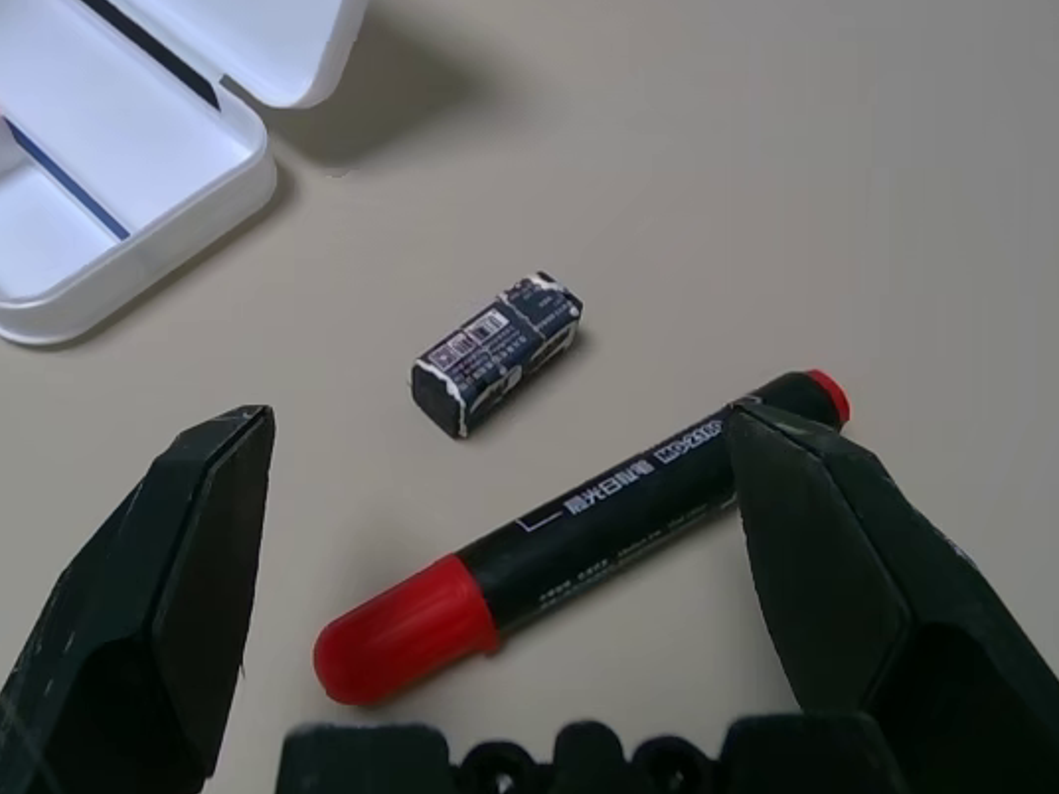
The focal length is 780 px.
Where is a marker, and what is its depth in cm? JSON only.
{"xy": [455, 611], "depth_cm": 14.0}
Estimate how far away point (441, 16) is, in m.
0.259
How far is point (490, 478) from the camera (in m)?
0.169
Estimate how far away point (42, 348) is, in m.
0.186
